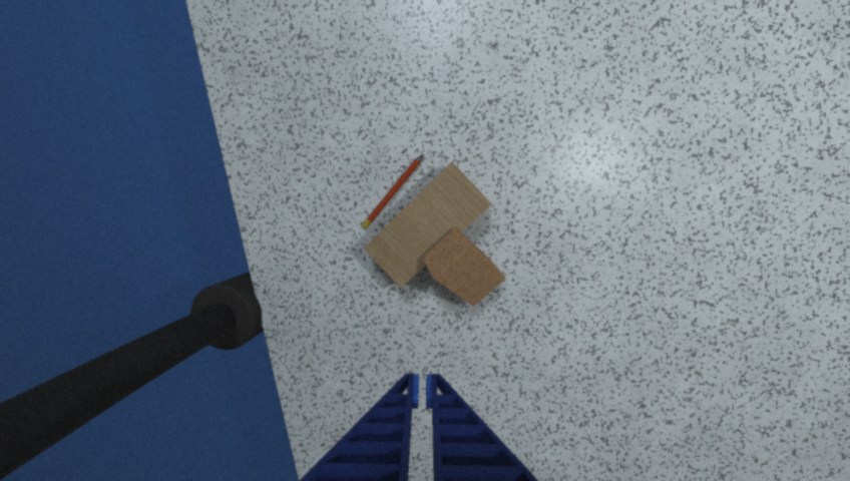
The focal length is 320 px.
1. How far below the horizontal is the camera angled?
Approximately 80 deg
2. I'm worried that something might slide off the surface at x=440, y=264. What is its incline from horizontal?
Approximately 51 deg
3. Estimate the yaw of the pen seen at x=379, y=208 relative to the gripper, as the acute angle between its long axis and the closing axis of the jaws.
Approximately 51 deg
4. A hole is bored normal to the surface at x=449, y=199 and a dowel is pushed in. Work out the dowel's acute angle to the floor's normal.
Approximately 0 deg
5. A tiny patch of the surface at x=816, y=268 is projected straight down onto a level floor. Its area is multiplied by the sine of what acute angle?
Approximately 90 deg
